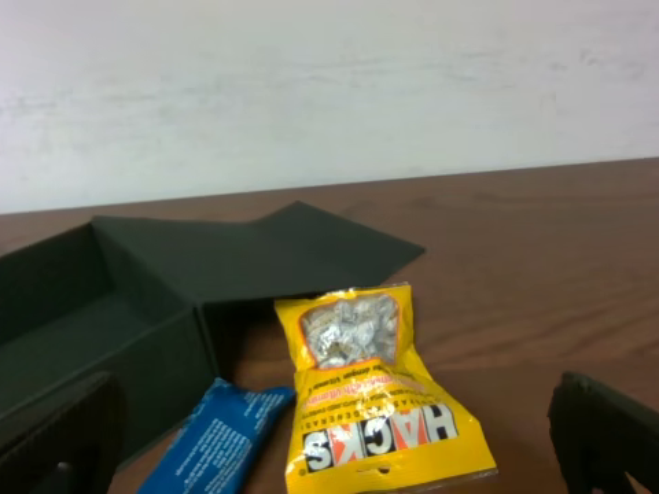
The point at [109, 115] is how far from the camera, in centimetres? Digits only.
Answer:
57.3
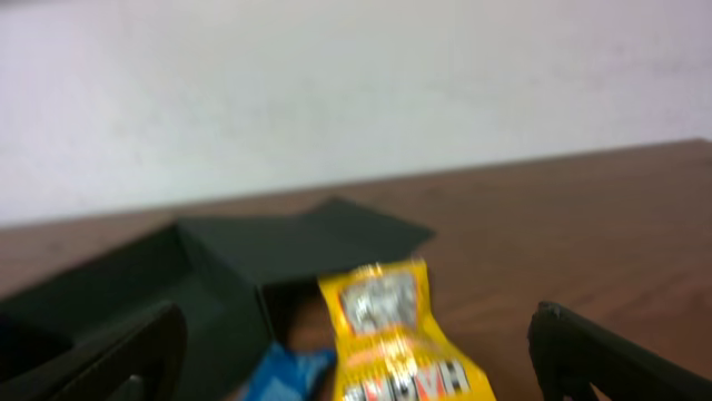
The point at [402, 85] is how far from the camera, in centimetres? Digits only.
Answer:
54.3
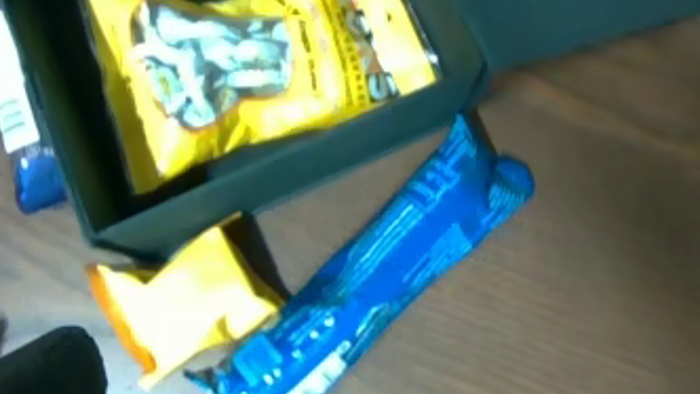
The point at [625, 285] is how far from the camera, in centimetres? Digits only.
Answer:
35.1
